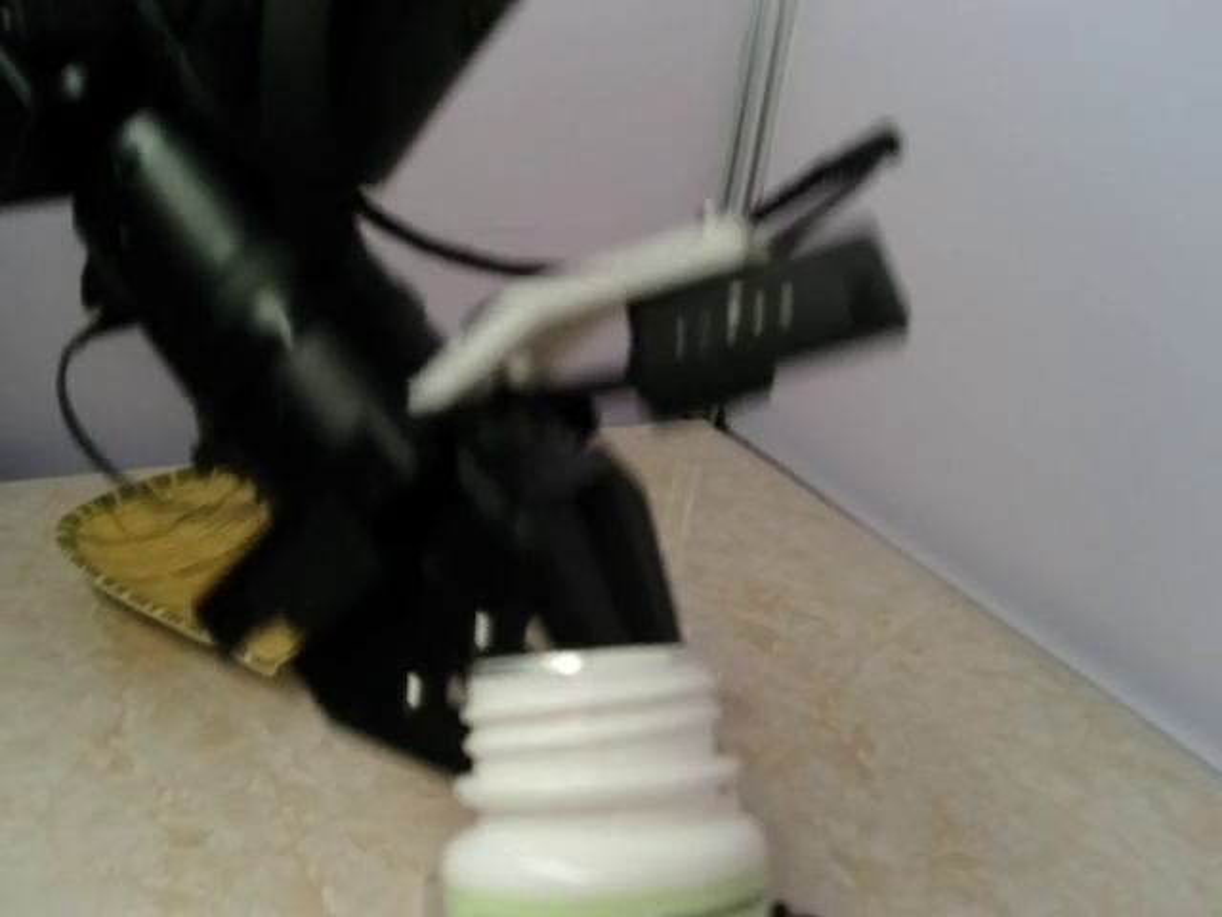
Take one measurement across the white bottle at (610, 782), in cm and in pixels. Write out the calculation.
Physical size: about 2.4 cm
Opposite edges: (459, 782), (734, 782)
Size in pixels = 734 - 459 = 275 px
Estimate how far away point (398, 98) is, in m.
0.183
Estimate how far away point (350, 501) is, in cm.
16.5
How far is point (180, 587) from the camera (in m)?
0.565
